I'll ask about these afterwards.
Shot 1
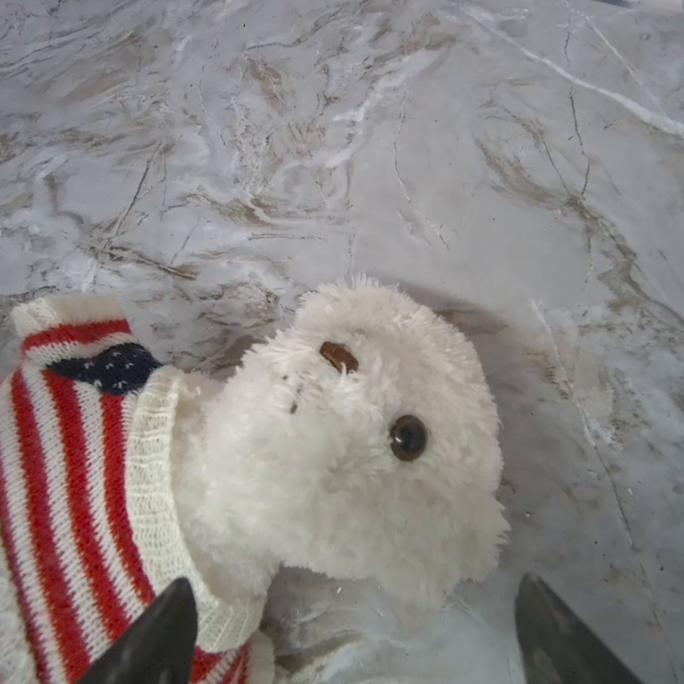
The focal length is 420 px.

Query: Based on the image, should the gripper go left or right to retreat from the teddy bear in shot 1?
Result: Right
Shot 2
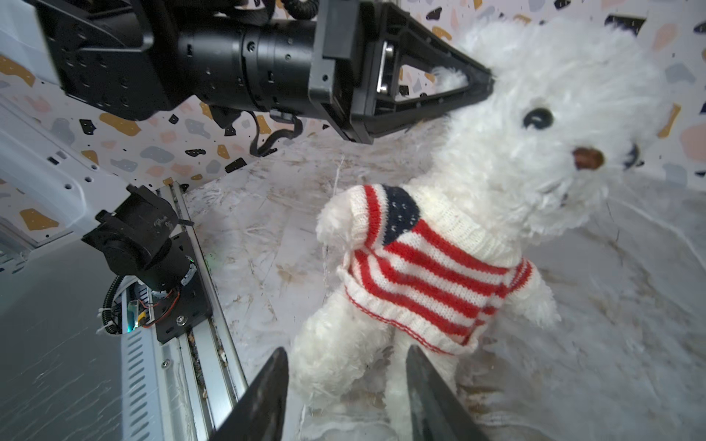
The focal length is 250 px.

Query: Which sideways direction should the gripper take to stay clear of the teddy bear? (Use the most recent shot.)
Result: Left
